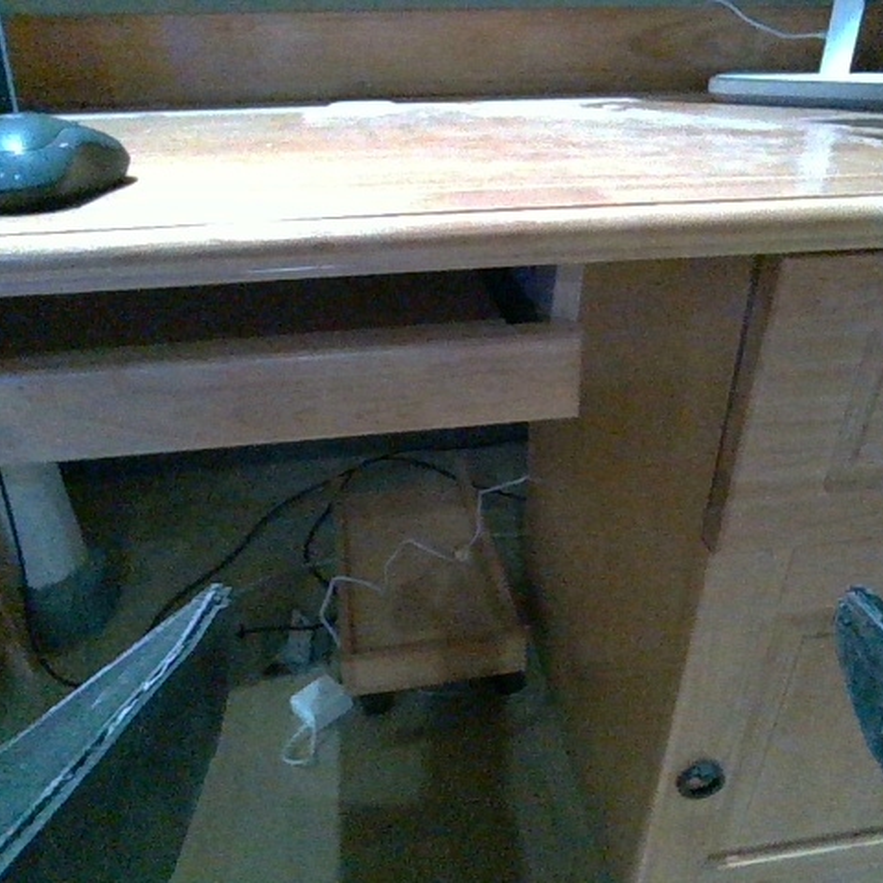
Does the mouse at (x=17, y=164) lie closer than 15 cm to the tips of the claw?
no
